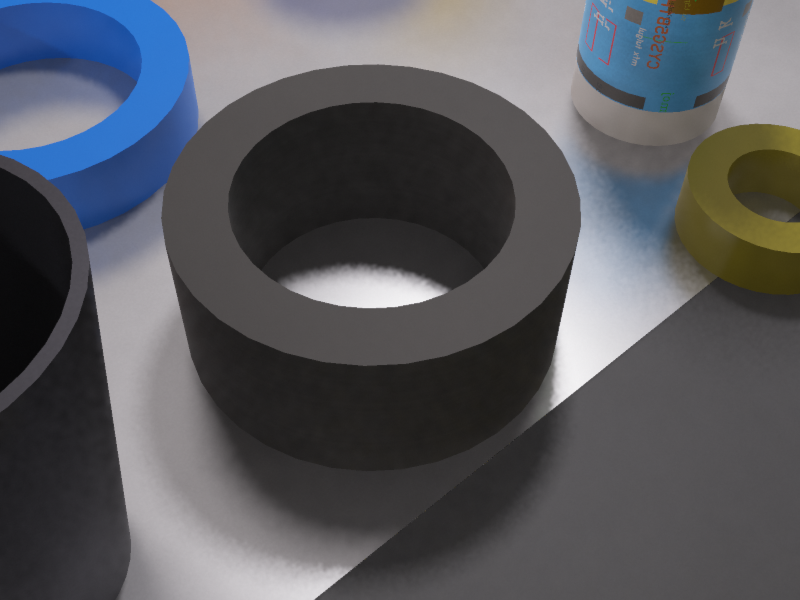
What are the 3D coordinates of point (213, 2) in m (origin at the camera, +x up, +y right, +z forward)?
(0.116, -0.073, 0.416)

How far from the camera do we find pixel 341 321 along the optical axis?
10.06 inches

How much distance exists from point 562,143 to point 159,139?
135mm

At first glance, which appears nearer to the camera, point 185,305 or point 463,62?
point 185,305

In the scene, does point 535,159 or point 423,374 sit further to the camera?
point 535,159

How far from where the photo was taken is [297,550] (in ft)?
0.885

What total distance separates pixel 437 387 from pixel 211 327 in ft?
0.189

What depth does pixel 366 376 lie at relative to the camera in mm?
251

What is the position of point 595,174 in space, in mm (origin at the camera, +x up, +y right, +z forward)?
(42, 66, 358)

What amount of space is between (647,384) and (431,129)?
96 mm

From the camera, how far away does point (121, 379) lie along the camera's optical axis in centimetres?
30.2

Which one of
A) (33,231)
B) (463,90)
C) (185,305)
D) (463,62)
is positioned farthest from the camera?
(463,62)

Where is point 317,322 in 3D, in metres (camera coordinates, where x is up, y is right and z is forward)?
(-0.005, -0.020, 0.255)

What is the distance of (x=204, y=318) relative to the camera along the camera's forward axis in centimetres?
26.3

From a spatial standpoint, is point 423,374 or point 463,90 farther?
point 463,90

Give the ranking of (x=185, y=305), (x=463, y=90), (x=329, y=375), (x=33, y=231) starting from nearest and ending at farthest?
(x=33, y=231) < (x=329, y=375) < (x=185, y=305) < (x=463, y=90)

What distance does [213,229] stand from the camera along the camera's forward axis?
0.274 metres

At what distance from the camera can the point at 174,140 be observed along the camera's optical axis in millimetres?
348

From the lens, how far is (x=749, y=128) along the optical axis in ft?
1.132

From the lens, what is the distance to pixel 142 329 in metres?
0.314

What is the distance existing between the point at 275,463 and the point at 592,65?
0.173 meters

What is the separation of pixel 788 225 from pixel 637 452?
0.086 metres

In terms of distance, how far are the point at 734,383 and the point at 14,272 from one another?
0.196 m
